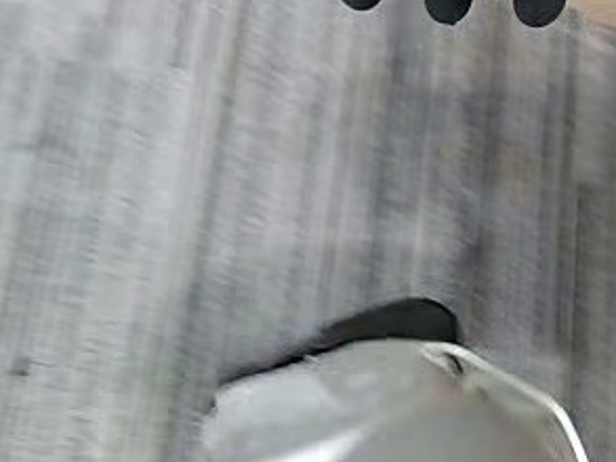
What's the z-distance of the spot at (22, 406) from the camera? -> Somewhere near 0.503 meters.
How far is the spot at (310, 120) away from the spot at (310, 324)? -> Straight line: 0.159 meters.
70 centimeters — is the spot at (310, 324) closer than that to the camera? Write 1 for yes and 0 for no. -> 1
